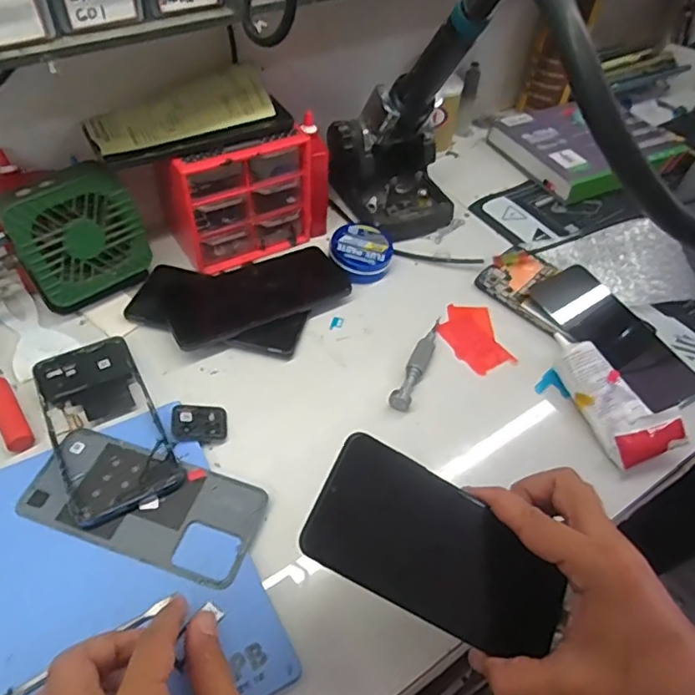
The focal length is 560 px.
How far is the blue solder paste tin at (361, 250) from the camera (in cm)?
56.7
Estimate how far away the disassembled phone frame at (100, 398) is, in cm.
43.7
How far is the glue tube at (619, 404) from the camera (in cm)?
47.0
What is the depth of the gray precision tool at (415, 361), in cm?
49.3
